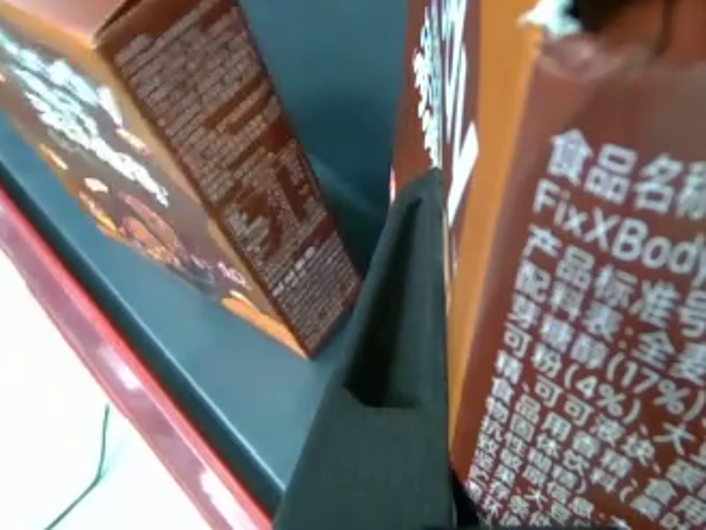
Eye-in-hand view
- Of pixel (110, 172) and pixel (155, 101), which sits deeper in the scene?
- pixel (110, 172)
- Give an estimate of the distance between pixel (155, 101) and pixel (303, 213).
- ~76 millimetres
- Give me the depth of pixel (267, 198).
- ~228 millimetres
